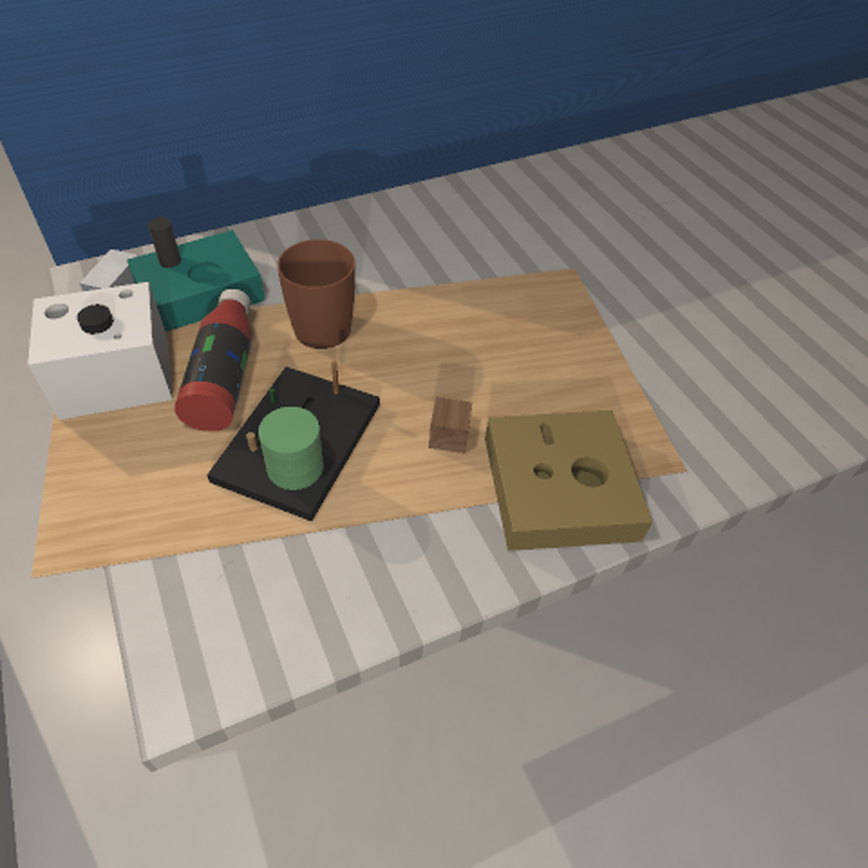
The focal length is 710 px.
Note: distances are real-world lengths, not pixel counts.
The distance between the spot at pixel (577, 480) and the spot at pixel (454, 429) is 111 mm.
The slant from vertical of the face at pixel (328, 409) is 90°.
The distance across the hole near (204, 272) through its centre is 34 mm.
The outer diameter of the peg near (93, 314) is 28 mm.
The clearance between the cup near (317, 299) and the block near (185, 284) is 43 mm.
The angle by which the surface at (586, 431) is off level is 0°.
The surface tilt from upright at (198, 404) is 1°.
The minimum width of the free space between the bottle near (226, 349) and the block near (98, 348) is 17 mm.
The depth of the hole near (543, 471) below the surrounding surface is 12 mm.
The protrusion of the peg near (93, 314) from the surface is 9 mm.
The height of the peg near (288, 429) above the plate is 50 mm.
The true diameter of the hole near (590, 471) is 30 mm.
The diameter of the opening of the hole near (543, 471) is 16 mm.
